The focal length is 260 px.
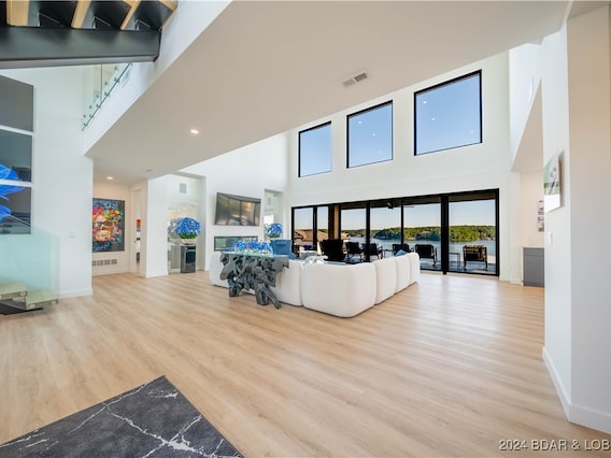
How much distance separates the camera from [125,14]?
236 cm

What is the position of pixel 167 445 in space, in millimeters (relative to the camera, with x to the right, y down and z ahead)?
(-806, 1264, 1502)

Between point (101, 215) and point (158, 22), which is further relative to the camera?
point (101, 215)

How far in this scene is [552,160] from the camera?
6.54 ft

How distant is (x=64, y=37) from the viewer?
239 centimetres

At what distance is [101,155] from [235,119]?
3.53 meters

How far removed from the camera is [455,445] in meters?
1.45

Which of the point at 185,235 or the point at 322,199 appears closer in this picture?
the point at 185,235

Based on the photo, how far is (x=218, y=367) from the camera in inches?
92.1

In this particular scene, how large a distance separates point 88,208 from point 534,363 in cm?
735

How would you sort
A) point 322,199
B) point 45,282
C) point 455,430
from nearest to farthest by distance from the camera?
point 455,430 → point 45,282 → point 322,199

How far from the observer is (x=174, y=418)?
67.2 inches

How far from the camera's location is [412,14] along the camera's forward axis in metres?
1.73

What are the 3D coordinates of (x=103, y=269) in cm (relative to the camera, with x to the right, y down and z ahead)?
(-598, 119, 765)

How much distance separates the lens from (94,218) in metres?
7.42

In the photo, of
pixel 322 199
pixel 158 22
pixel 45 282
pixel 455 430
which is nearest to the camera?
pixel 455 430

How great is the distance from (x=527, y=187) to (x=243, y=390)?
7.50m

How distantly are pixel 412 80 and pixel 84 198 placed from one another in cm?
621

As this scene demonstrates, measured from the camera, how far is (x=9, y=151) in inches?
171

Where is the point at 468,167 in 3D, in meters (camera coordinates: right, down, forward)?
(4.50, -1.71, 6.99)

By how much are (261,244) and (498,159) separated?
6.37m

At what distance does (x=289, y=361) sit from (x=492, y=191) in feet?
23.1

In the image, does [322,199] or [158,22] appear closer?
[158,22]
